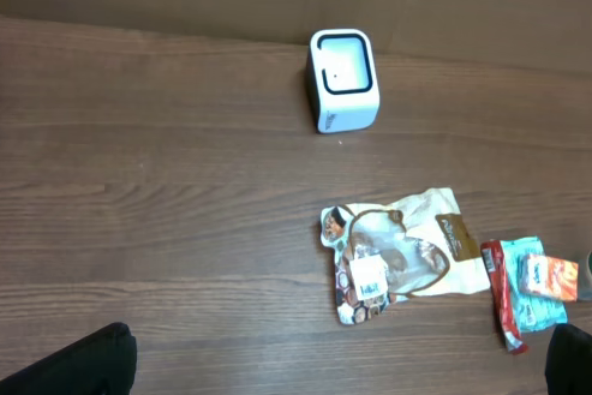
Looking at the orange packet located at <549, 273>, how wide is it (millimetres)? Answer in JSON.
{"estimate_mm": 53}

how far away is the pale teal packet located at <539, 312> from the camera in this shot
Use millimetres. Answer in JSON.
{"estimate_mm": 530}

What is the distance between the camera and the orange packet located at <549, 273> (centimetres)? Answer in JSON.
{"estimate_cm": 51.9}

